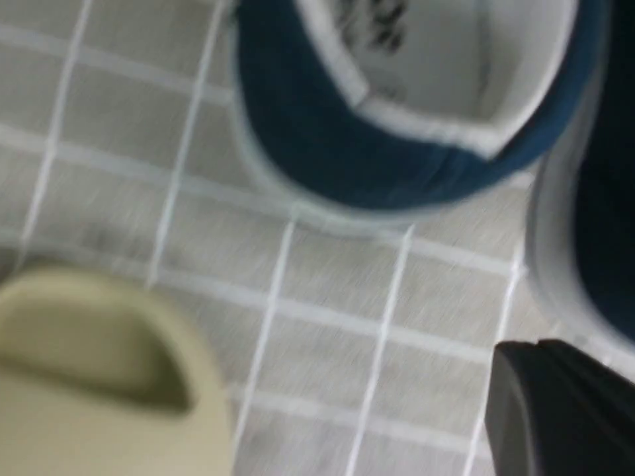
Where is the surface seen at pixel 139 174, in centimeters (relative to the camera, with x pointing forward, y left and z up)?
(23.1, 7.0, 2.5)

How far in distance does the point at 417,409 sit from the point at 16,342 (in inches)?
6.16

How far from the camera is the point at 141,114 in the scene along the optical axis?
9.12 inches

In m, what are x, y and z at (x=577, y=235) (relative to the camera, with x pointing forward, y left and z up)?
(0.149, -0.062, 0.001)

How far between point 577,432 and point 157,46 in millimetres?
205

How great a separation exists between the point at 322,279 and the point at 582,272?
0.113m

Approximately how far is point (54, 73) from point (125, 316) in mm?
98

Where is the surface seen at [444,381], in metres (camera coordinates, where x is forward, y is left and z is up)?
(0.251, -0.052, -0.059)

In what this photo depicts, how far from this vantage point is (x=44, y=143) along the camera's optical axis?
0.737 feet

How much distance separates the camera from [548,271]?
16.2cm

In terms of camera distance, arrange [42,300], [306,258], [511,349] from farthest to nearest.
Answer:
[306,258]
[42,300]
[511,349]

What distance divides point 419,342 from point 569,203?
0.112 meters

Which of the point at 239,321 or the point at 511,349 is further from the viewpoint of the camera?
the point at 239,321

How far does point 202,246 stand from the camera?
23.5cm

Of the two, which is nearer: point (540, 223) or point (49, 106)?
point (540, 223)

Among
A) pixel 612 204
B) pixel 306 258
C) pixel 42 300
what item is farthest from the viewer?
pixel 306 258

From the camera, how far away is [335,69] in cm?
9.5

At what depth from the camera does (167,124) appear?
0.765ft

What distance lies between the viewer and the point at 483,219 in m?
0.254

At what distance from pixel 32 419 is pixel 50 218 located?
0.265 ft

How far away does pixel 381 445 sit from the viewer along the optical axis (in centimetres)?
24.7

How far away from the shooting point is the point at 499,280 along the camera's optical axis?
25.5cm

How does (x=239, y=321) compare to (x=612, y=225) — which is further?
(x=239, y=321)
